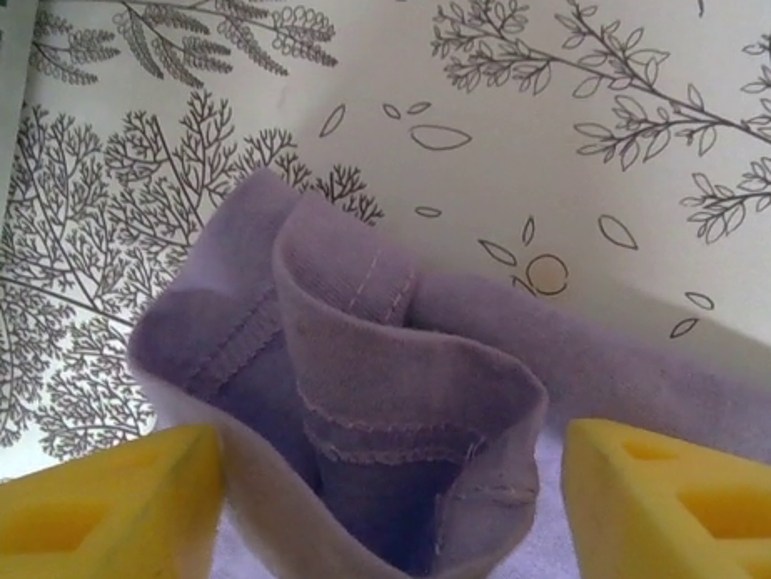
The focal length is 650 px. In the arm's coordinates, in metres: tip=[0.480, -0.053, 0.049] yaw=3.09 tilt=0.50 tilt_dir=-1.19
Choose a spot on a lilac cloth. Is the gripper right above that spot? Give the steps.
Lilac cloth: at (382, 394)
Going straight down, the gripper lands at: (402, 432)
Gap right in the picture ≈ -0.003 m
Gap up in the picture ≈ 0.006 m
Picture right, in the arm's axes = (cos(yaw), sin(yaw)) = (cos(3.09), sin(3.09)) = (-0.999, 0.052)
Picture up, in the arm's axes = (-sin(yaw), cos(yaw)) = (-0.052, -0.999)
Move = gap right * picture right + gap up * picture up = -0.003 * (-0.999, 0.052) + 0.006 * (-0.052, -0.999) = (0.003, -0.006) m
Goal = tip + move = (0.480, -0.053) + (0.003, -0.006) = (0.483, -0.059) m
Distance to move = sqrt(0.003^2 + (-0.006)^2) = 0.007 m
Lined up (within 0.02 m)? 0.007 < 0.02, so yes
